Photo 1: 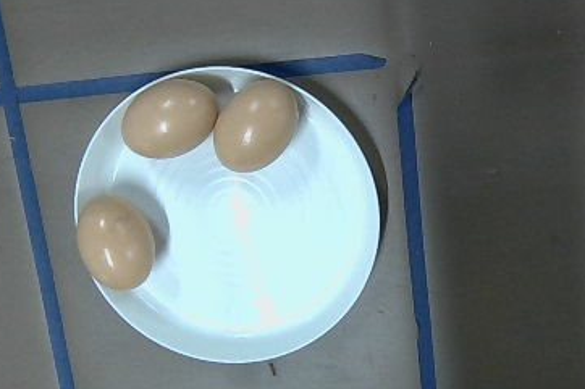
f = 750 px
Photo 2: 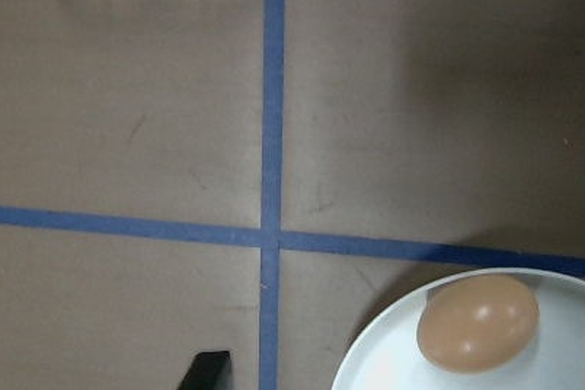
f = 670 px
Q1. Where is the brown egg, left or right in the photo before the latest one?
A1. left

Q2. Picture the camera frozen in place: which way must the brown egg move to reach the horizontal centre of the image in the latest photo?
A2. left

